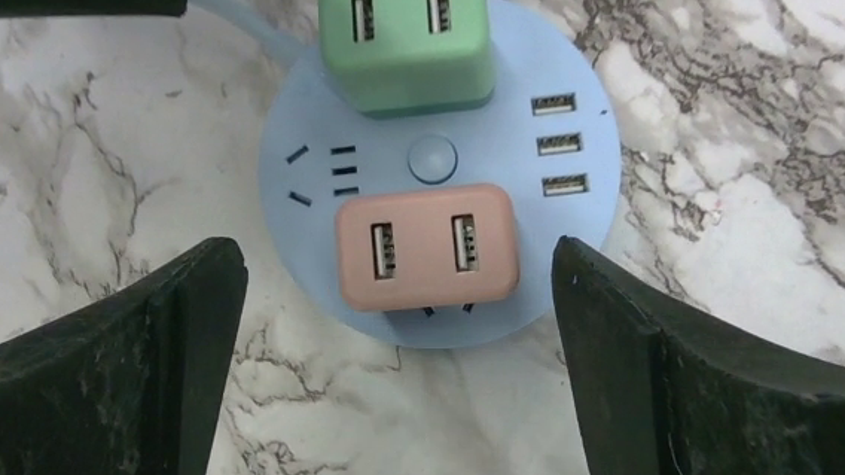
Looking at the image, is the round blue socket near (433, 155) situated on the gripper's left or right? Answer: right
Is the arm lined up on the green plug near (402, 17), give or take 0.6 inches? (Y/N) Answer: N
